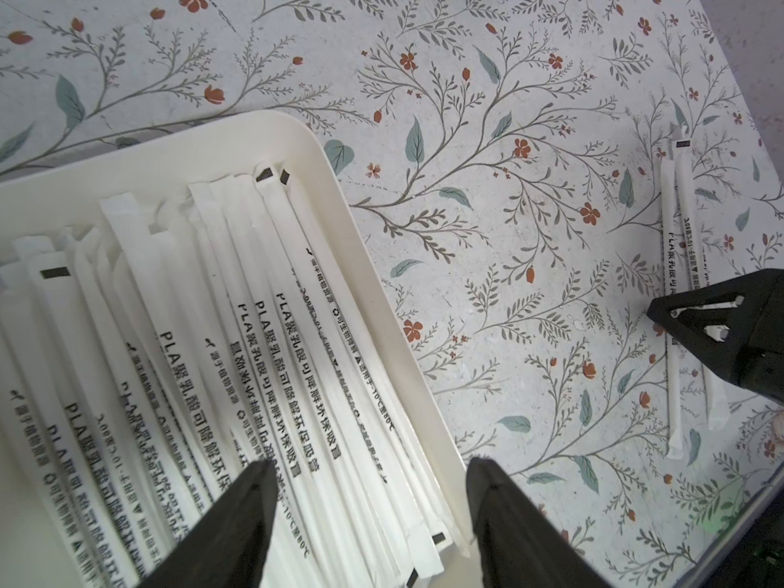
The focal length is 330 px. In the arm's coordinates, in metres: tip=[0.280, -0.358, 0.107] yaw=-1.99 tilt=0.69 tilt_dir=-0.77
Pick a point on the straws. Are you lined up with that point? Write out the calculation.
Straws: at (238, 356)
Going straight down, the gripper lands at: (339, 416)
Gap right in the picture: about -0.053 m
Gap up in the picture: about 0.031 m
Picture right, in the arm's axes = (cos(yaw), sin(yaw)) = (cos(-1.99), sin(-1.99)) = (-0.407, -0.913)
Picture up, in the arm's axes = (-sin(yaw), cos(yaw)) = (0.913, -0.407)
Move = gap right * picture right + gap up * picture up = -0.053 * (-0.407, -0.913) + 0.031 * (0.913, -0.407) = (0.050, 0.036) m
Target = tip + move = (0.280, -0.358) + (0.050, 0.036) = (0.330, -0.322) m
Length of the move = sqrt(0.050^2 + 0.036^2) = 0.062 m
Lined up (within 0.02 m)? 0.062 >= 0.02, so no
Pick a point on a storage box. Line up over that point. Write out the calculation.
Storage box: at (340, 204)
Going straight down, the gripper lands at: (339, 416)
Gap right in the picture: about -0.005 m
Gap up in the picture: about 0.105 m
Picture right, in the arm's axes = (cos(yaw), sin(yaw)) = (cos(-1.99), sin(-1.99)) = (-0.407, -0.913)
Picture up, in the arm's axes = (-sin(yaw), cos(yaw)) = (0.913, -0.407)
Move = gap right * picture right + gap up * picture up = -0.005 * (-0.407, -0.913) + 0.105 * (0.913, -0.407) = (0.098, -0.038) m
Target = tip + move = (0.280, -0.358) + (0.098, -0.038) = (0.378, -0.396) m
Length of the move = sqrt(0.098^2 + (-0.038)^2) = 0.105 m
Lined up to begin with (within 0.02 m)? 0.105 >= 0.02, so no
